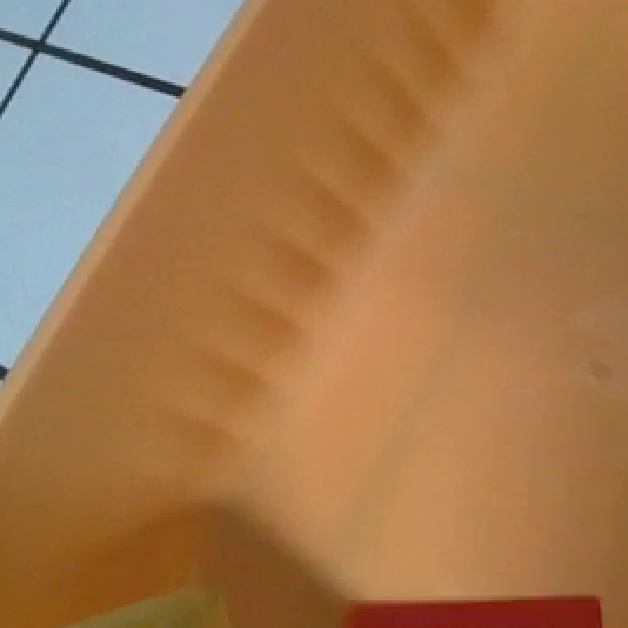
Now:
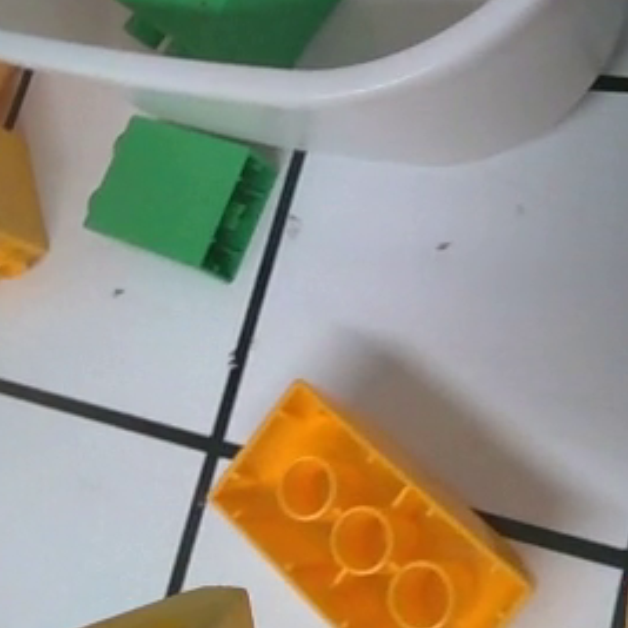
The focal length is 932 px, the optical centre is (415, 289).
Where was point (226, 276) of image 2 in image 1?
out of view
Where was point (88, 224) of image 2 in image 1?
out of view
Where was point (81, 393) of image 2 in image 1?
out of view
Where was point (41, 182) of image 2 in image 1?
out of view
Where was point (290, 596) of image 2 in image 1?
out of view
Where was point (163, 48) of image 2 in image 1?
out of view
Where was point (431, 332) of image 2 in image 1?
out of view
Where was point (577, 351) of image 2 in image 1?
out of view
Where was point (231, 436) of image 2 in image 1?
out of view
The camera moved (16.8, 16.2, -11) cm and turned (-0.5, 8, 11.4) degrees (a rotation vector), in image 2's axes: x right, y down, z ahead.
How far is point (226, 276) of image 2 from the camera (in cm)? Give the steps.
Same point in image 1: out of view, so can't triangulate
Depth by eye ≈ 22.9 cm
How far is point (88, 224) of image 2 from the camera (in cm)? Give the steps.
Same point in image 1: out of view, so can't triangulate
Depth by eye ≈ 23.2 cm
